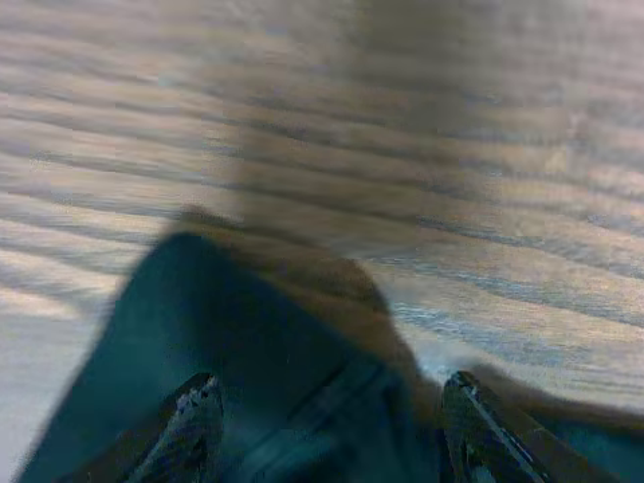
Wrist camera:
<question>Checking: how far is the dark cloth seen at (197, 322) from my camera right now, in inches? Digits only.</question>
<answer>5.4</answer>
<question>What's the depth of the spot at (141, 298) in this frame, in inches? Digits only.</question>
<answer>5.5</answer>
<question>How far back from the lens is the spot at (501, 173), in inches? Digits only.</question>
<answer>5.3</answer>
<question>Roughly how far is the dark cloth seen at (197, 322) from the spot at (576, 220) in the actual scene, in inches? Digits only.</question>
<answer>4.9</answer>
